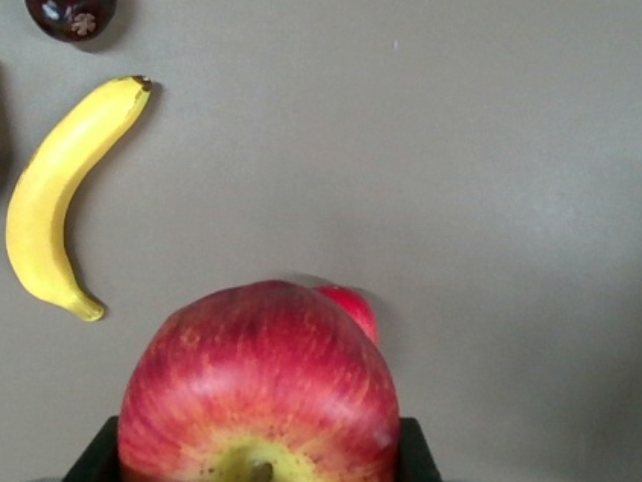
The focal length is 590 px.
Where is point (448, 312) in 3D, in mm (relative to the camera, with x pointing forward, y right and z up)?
(476, 101, -57)

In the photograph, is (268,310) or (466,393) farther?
(466,393)

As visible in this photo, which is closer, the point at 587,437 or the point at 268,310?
the point at 268,310

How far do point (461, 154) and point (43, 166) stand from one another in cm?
31.0

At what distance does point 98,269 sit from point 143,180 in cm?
8.2

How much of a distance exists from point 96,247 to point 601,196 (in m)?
0.40

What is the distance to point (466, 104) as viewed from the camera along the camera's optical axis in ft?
1.48

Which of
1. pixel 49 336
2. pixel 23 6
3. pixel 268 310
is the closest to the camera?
pixel 268 310

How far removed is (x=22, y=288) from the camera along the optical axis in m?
0.47

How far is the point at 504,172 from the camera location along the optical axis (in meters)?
0.46

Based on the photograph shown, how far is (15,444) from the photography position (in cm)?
48.5

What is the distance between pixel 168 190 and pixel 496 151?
25.6cm

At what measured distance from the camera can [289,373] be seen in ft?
0.43

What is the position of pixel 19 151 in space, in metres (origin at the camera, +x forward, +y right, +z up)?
(0.449, -0.236, 0.070)

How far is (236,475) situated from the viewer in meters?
0.13

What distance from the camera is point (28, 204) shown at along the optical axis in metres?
0.41

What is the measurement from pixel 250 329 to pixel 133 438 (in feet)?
0.12

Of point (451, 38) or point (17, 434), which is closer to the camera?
point (451, 38)

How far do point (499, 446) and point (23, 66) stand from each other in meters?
0.49

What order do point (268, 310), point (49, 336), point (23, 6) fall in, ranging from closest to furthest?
point (268, 310) < point (23, 6) < point (49, 336)

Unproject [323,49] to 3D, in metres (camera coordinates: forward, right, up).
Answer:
(0.443, 0.001, 0.144)

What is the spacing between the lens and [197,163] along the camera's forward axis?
1.489 feet

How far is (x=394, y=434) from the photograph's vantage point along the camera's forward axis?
0.466 ft
